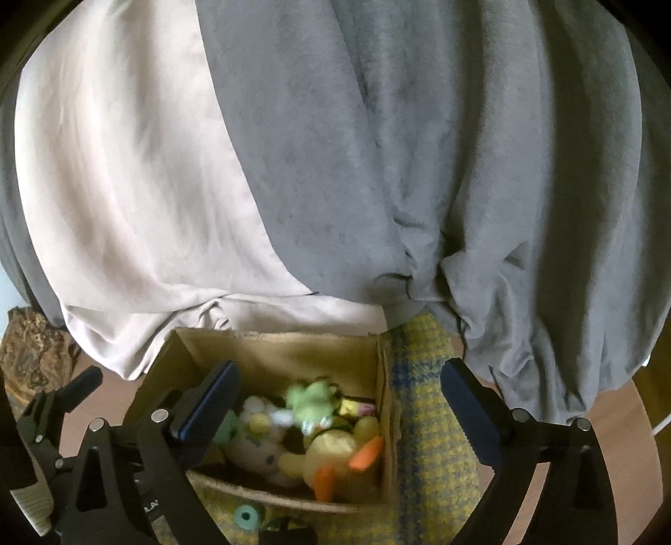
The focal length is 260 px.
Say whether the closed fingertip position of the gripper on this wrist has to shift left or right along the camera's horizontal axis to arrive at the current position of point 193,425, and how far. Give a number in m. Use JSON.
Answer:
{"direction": "left", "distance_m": 0.048}

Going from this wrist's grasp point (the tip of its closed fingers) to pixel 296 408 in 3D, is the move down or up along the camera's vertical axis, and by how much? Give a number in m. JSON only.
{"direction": "down", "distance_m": 0.091}

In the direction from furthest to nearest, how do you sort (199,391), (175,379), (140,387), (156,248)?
(156,248)
(175,379)
(140,387)
(199,391)

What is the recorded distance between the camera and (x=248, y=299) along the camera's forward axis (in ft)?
1.291

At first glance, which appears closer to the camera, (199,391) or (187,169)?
(199,391)

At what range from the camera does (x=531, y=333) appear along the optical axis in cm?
30.5

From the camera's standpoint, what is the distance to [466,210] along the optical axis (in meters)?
0.204

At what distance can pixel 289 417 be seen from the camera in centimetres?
25.1

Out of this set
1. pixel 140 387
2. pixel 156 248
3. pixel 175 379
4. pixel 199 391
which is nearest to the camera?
pixel 199 391

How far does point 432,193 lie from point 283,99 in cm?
18.9

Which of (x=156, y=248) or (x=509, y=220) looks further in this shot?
(x=156, y=248)

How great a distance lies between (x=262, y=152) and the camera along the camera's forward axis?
0.242 metres

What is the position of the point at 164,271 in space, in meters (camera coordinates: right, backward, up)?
(-0.253, -0.313, 0.024)

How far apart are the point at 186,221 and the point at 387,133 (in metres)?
0.244

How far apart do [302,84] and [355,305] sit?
316 millimetres

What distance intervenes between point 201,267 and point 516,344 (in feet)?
1.445

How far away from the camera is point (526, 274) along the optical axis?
30.4cm

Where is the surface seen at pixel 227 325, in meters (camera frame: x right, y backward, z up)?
(-0.199, -0.428, -0.067)

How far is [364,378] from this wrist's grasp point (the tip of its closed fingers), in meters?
0.144

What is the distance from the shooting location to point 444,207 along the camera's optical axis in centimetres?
28.1

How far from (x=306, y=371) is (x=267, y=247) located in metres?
0.196

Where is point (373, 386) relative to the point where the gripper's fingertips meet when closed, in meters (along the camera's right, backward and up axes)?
(0.037, -0.139, -0.071)

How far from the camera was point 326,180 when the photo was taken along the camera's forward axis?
0.229 meters

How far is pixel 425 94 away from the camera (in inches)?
8.62

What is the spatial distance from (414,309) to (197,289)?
36.5 centimetres

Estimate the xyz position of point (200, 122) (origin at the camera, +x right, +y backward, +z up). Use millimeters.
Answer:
(-172, -238, 205)
